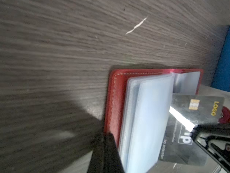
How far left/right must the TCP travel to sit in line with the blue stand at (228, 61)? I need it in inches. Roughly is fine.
8 inches right
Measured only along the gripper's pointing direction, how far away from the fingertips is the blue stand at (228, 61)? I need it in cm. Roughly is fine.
13 centimeters
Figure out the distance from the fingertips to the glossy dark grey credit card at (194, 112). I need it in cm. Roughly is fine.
10 centimeters
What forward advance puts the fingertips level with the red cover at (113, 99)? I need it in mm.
8 millimeters
